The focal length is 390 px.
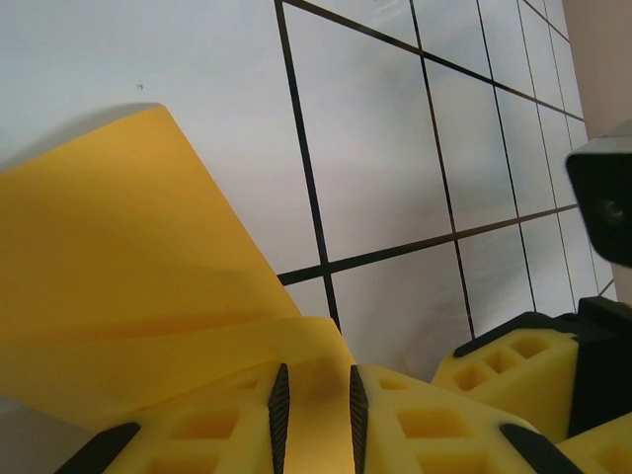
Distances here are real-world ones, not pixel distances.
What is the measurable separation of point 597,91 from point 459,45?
409mm

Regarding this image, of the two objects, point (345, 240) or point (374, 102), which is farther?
point (374, 102)

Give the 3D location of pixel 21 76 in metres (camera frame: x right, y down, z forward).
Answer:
(-0.063, -0.035, 0.083)

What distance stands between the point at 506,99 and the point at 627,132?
0.202 meters

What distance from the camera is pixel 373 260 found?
157 millimetres

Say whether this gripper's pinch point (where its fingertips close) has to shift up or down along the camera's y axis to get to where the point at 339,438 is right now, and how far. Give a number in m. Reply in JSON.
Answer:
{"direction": "down", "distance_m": 0.028}

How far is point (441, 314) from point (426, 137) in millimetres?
89

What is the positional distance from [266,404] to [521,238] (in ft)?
0.858

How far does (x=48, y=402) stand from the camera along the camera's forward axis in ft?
0.255

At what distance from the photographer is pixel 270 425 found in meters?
0.068

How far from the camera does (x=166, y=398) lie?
0.087m

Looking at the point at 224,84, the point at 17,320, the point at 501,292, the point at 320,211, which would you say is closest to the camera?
the point at 17,320

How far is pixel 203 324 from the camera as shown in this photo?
101 mm

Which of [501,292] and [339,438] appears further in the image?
[501,292]

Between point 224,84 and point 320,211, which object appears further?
point 320,211

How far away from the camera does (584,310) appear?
0.470ft

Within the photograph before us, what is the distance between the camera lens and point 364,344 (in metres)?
0.147

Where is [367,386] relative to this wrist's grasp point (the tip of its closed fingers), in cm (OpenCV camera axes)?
(0.9, -0.5, -1.7)

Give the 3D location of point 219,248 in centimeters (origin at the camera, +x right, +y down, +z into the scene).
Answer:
(-2.6, 0.2, 10.6)

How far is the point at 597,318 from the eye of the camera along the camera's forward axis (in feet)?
0.452

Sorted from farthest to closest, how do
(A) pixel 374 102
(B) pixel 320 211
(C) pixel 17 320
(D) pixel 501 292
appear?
(D) pixel 501 292
(A) pixel 374 102
(B) pixel 320 211
(C) pixel 17 320

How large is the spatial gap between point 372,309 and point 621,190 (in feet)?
0.288

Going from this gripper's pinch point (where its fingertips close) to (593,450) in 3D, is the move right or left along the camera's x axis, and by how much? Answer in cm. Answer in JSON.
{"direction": "right", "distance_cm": 6.5}

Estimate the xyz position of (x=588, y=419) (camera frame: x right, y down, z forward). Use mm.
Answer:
(91, 60, 129)

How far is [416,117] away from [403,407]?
16.0 centimetres

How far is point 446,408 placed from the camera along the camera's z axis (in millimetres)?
69

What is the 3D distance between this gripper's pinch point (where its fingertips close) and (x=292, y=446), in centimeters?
3.3
